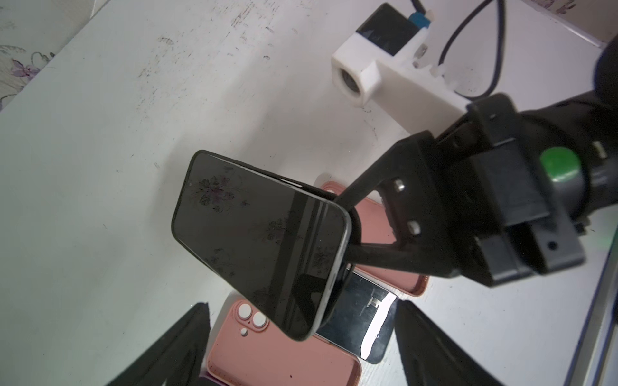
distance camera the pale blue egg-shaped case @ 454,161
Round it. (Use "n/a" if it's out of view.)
n/a
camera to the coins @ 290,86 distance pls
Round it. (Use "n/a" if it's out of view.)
n/a
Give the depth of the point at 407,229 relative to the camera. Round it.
12 cm
